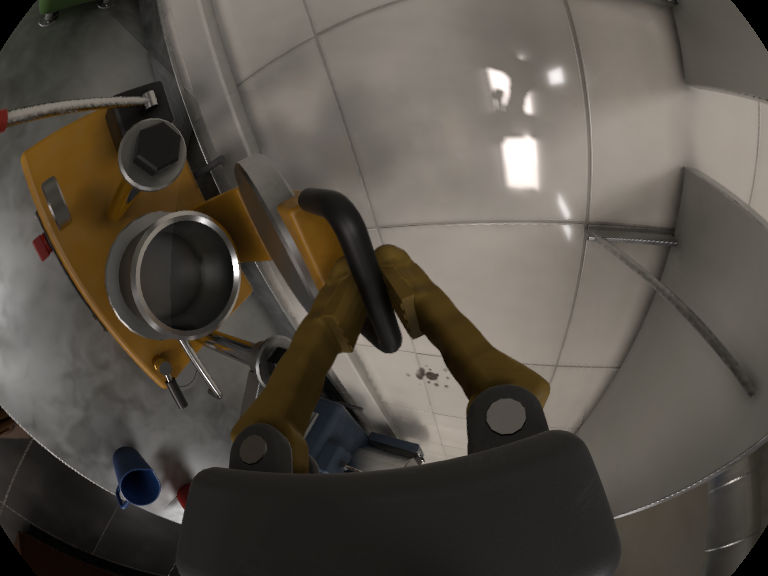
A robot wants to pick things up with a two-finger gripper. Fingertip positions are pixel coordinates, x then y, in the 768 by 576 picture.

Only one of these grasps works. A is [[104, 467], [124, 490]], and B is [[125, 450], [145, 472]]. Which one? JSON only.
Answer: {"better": "B", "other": "blocked"}

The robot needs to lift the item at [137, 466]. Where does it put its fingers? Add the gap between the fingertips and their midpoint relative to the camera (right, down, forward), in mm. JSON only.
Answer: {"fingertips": [[112, 469], [148, 458]], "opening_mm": 89, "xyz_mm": [-477, 332, 270]}

